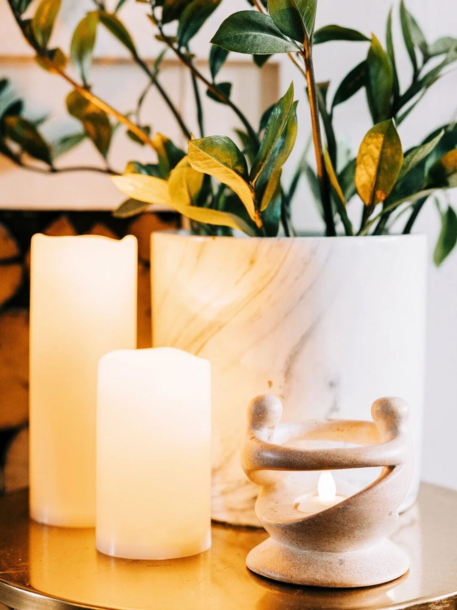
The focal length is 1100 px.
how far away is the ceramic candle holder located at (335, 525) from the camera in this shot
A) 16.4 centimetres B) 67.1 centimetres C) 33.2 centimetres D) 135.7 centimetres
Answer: B
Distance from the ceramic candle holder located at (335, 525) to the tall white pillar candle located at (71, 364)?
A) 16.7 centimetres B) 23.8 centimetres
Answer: B
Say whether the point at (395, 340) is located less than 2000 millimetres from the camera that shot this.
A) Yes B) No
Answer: A
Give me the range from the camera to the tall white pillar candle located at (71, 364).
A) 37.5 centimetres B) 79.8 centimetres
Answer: B
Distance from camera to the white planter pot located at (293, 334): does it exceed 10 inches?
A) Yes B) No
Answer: A
